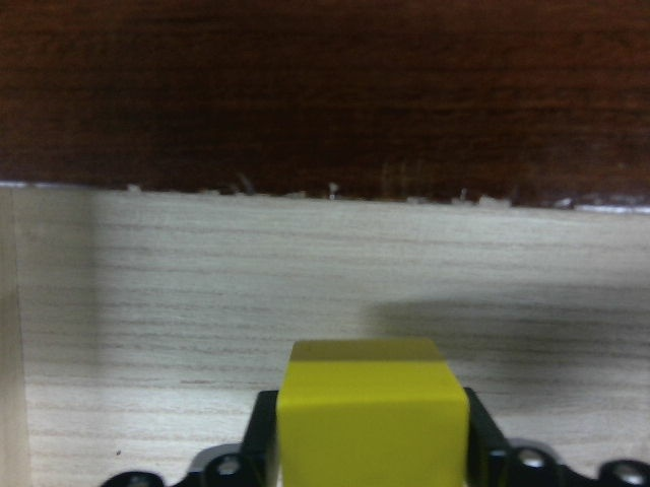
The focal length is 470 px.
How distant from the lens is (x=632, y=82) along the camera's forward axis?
108 millimetres

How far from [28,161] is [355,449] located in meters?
0.113

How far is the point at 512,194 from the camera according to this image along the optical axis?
10.9 centimetres

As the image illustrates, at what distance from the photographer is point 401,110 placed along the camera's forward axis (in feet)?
0.359

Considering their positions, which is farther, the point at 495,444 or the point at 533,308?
the point at 533,308

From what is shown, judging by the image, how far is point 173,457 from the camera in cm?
21.2

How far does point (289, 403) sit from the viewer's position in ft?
0.425

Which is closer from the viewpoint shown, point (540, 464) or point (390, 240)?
point (540, 464)

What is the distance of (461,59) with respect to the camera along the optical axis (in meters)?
0.109

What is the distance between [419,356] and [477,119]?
0.263 ft

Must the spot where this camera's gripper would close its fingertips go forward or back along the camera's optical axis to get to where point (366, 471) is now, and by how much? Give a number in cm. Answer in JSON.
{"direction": "back", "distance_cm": 2.8}

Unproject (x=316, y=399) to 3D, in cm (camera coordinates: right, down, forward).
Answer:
(-0.4, 4.3, 13.0)

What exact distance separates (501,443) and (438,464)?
0.019 metres

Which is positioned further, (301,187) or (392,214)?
(392,214)

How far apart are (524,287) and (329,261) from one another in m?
0.085

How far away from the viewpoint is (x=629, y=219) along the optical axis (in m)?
0.199

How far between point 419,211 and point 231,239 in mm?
82

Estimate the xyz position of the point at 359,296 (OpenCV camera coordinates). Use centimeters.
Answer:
(1.3, 2.4, 20.7)

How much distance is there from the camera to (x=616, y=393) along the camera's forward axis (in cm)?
20.6

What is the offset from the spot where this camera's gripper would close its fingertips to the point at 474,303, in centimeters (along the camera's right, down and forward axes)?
(5.1, -3.2, 4.3)

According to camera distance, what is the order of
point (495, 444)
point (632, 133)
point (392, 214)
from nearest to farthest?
point (632, 133)
point (495, 444)
point (392, 214)

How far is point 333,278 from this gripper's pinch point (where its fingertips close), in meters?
0.064

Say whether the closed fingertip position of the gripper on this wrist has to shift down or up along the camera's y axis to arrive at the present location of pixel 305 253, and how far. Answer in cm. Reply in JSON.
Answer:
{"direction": "up", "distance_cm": 5.4}

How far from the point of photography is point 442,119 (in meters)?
0.109

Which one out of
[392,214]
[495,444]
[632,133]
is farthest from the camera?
[392,214]

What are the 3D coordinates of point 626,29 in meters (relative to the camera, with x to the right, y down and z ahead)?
(0.068, -0.049, 0.108)
